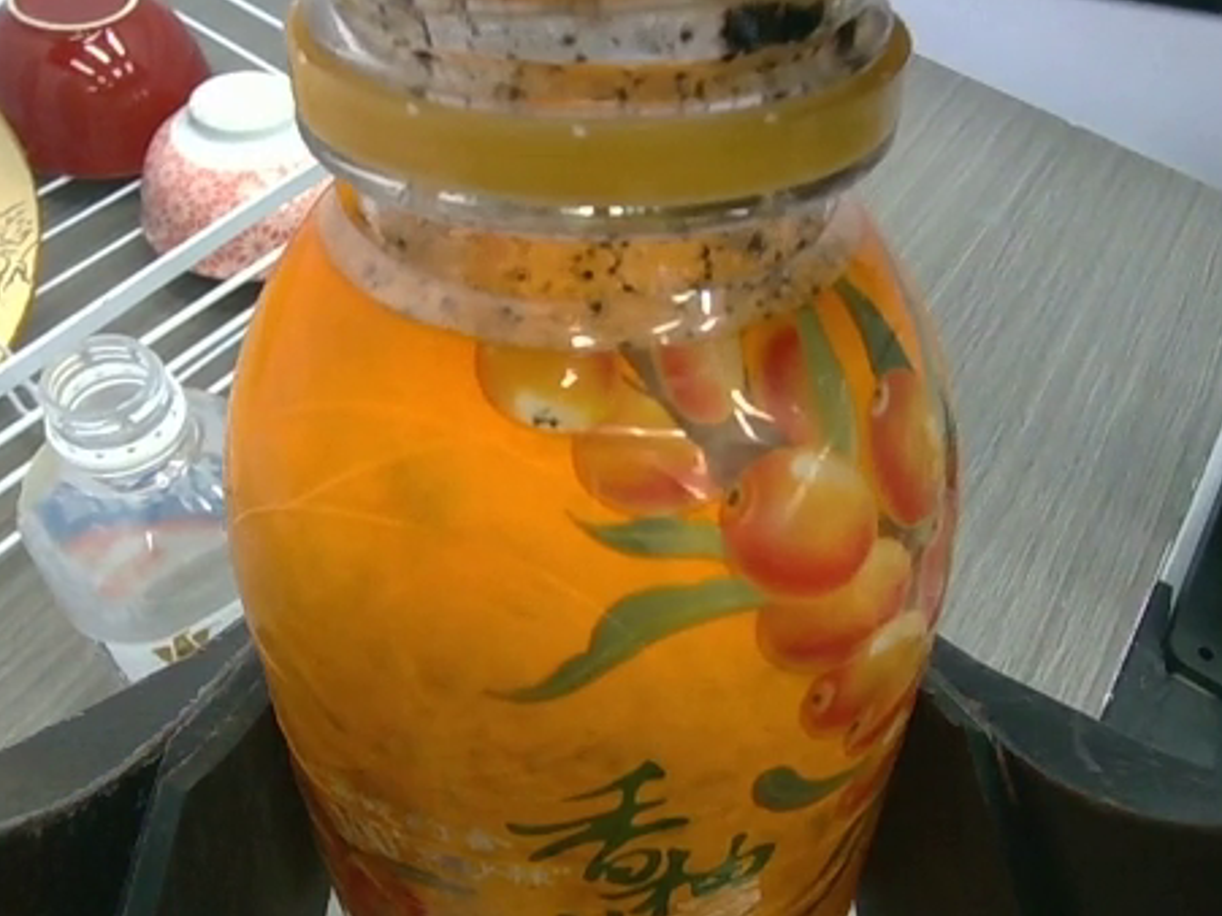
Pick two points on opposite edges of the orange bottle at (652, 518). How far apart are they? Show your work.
True span ≈ 5.7 cm
Edge pixels: (230, 471), (949, 552)
Span in pixels = √((949 - 230)² + (552 - 471)²) = 724 px
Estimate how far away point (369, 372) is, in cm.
7.1
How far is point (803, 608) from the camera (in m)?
0.07
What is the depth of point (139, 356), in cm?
25.0
